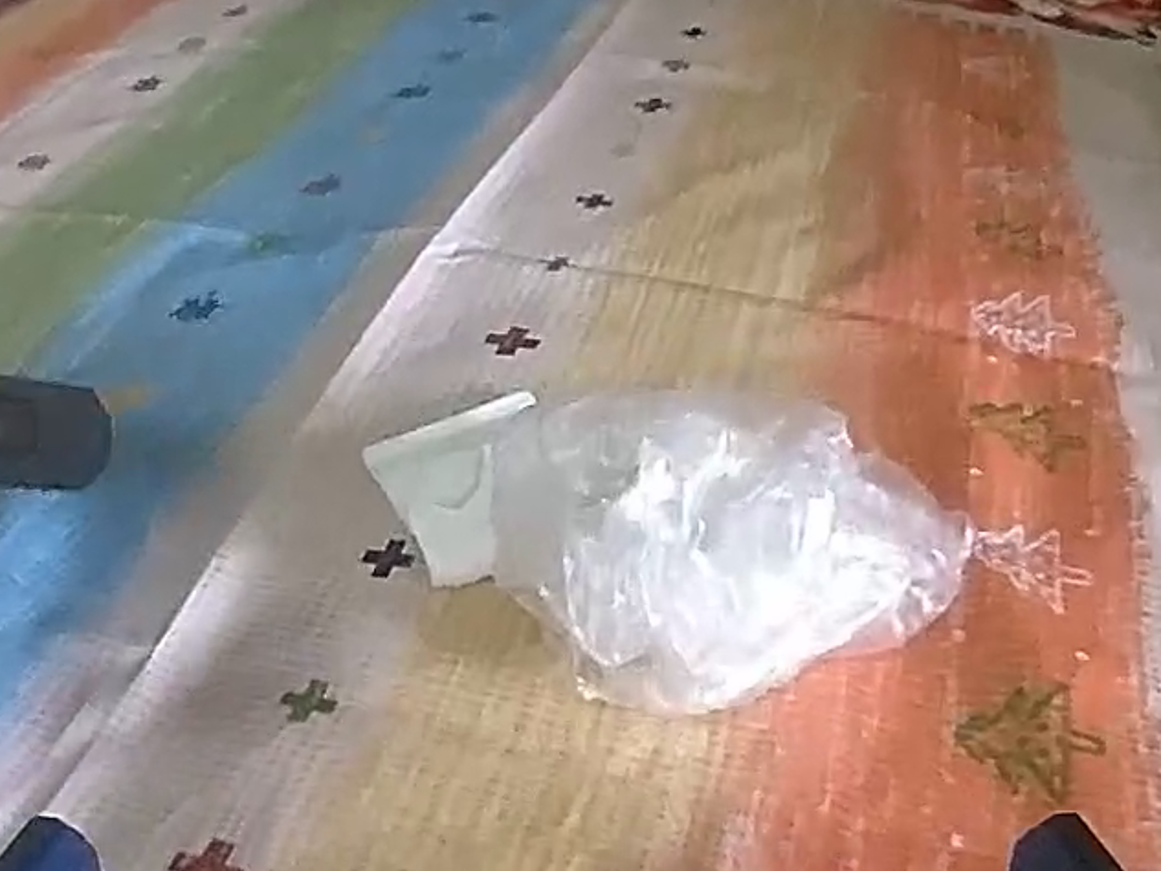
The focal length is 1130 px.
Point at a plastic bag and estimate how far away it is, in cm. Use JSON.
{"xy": [701, 545], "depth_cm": 24.4}
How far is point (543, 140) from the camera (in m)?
0.552
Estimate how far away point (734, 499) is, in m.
0.247
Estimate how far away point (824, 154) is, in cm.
53.4
